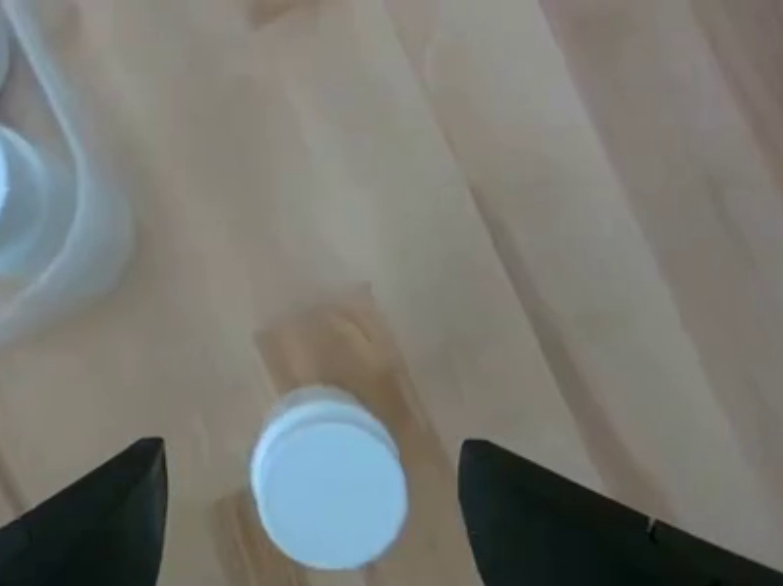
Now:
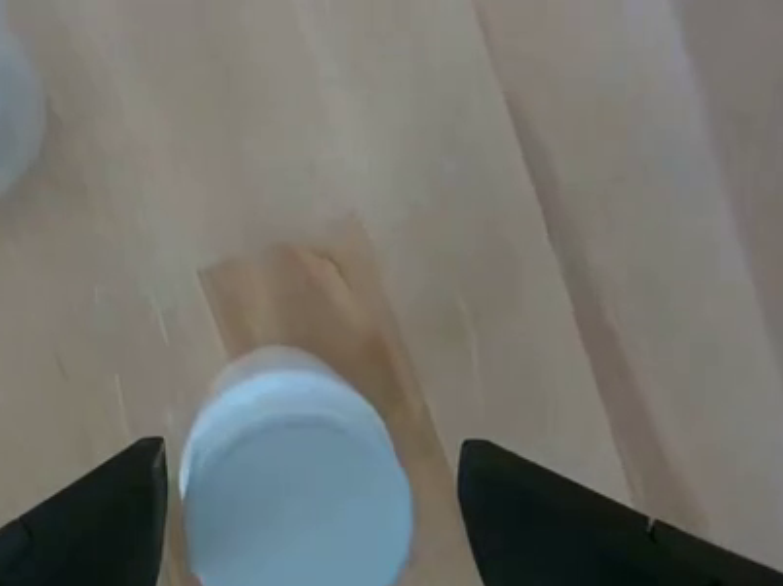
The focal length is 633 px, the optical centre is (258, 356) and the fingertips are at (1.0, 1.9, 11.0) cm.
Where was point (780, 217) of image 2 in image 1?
[692, 261]
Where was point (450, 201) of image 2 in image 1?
[434, 266]
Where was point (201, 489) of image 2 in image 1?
[265, 491]
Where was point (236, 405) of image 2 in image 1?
[287, 426]
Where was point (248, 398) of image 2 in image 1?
[294, 420]
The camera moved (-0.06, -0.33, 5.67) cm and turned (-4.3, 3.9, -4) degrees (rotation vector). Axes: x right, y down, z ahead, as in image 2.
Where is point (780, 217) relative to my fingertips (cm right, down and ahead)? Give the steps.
In image 1: (692, 261)
Lens distortion: small
With the camera's turn undone = (692, 261) rotated by (4.3, -3.9, 4) degrees = (643, 245)
Shift in x = 643 - 780 = -137 px
Pixels from centre = 643 - 258 = 385 px
Depth = (focal length × move right - pixels from centre × move ahead) / shift = (633 × (-0.06) - 385 × 5.67) / (-137) = (-37.98 - 2182.95) / (-137) = -2220.93 / (-137) = 16.2 cm
Right of the camera = (x - centre x) × depth / focal length = (780 - 258) × 16.2 / 633 = 13.4 cm
Down from the camera = (y - centre y) × depth / focal length = (217 - 356) × 16.2 / 633 = -3.6 cm
From the fingertips = (right, down, depth) - fingertips = (13.4, -3.6, 16.2) - (1.0, 1.9, 11.0) = (12.4, -5.5, 5.2) cm
Between the fingers? no
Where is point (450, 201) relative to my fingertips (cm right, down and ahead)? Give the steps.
In image 1: (434, 266)
Lens distortion: small
With the camera's turn undone = (434, 266) rotated by (4.3, -3.9, 4) degrees = (398, 230)
Shift in x = 398 - 450 = -52 px
Pixels from centre = 398 - 258 = 140 px
Depth = (focal length × move right - pixels from centre × move ahead) / shift = (633 × (-0.06) - 140 × 5.67) / (-52) = (-37.98 - 793.8) / (-52) = -831.78 / (-52) = 16.0 cm
Right of the camera = (x - centre x) × depth / focal length = (450 - 258) × 16.0 / 633 = 4.9 cm
Down from the camera = (y - centre y) × depth / focal length = (201 - 356) × 16.0 / 633 = -3.9 cm
From the fingertips = (right, down, depth) - fingertips = (4.9, -3.9, 16.0) - (1.0, 1.9, 11.0) = (3.9, -5.8, 5.0) cm
Between the fingers? no
